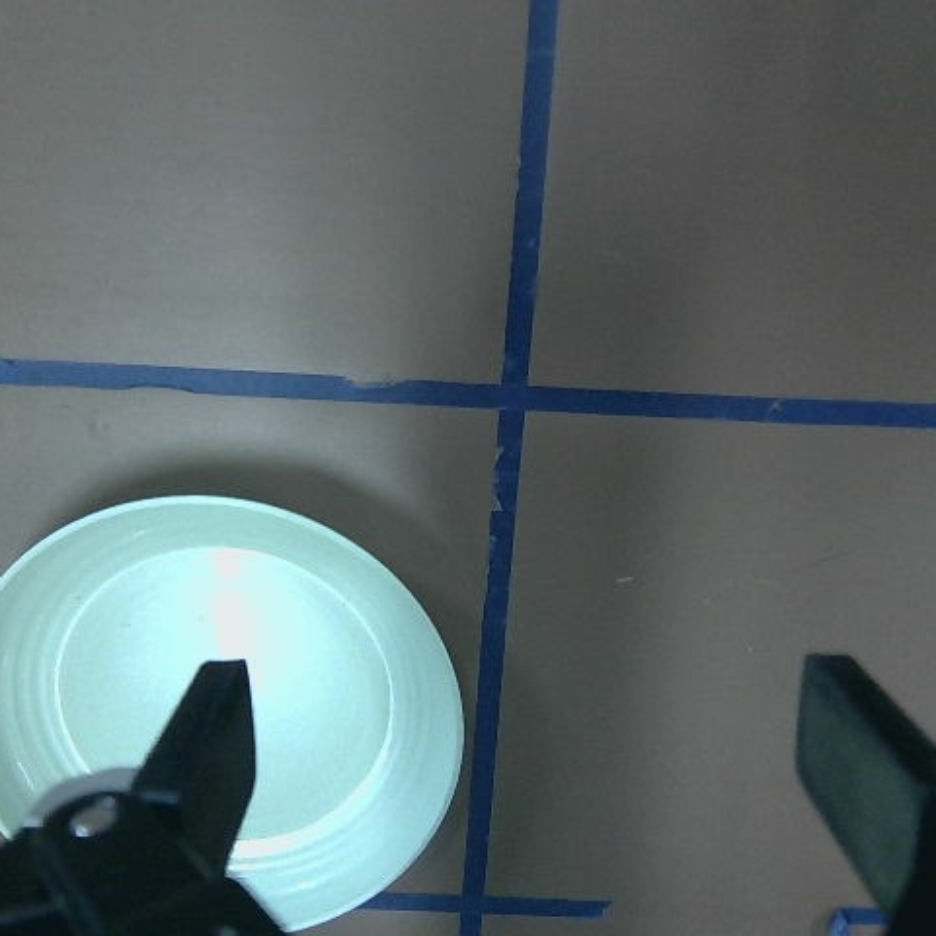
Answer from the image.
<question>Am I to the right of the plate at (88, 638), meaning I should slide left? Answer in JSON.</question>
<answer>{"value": true}</answer>
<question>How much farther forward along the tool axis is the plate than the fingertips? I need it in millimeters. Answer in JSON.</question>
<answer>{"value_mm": 189}</answer>
